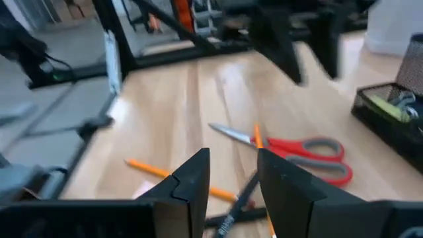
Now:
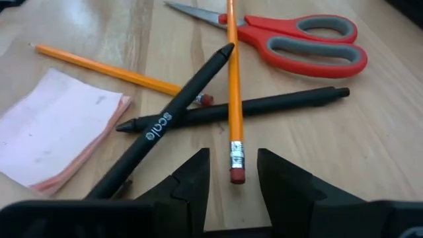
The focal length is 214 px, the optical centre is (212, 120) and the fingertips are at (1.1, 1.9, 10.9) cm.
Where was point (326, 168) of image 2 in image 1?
out of view
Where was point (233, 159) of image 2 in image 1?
out of view
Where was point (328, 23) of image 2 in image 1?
[324, 143]
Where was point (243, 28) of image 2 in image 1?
[267, 147]
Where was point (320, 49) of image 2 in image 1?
[320, 165]
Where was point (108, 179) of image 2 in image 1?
out of view
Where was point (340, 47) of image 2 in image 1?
[333, 164]
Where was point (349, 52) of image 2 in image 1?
[340, 168]
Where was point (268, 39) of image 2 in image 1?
[285, 157]
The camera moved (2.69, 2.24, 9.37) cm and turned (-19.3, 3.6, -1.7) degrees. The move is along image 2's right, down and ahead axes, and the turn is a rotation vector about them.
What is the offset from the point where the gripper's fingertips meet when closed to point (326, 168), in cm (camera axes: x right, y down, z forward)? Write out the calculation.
Match in image 1: out of view, so can't triangulate
Estimated depth ≈ 11.2 cm
Right of the camera = (x − centre x) × depth / focal length = (326 − 212) × 11.2 / 214 = 6.0 cm
Down from the camera = (y − centre y) × depth / focal length = (168 − 120) × 11.2 / 214 = 2.5 cm
Offset = (right, down, depth) − fingertips = (6.0, 2.5, 11.2) − (1.1, 1.9, 10.9) = (4.9, 0.6, 0.3) cm
Would closing now pinch that exact spot? maybe
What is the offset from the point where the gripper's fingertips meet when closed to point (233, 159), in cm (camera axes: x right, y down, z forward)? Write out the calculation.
Match in image 1: out of view, so can't triangulate
Estimated depth ≈ 10.2 cm
Right of the camera = (x − centre x) × depth / focal length = (233 − 212) × 10.2 / 214 = 1.0 cm
Down from the camera = (y − centre y) × depth / focal length = (159 − 120) × 10.2 / 214 = 1.9 cm
Offset = (right, down, depth) − fingertips = (1.0, 1.9, 10.2) − (1.1, 1.9, 10.9) = (-0.1, 0.0, -0.7) cm
Would closing now pinch that exact spot? yes
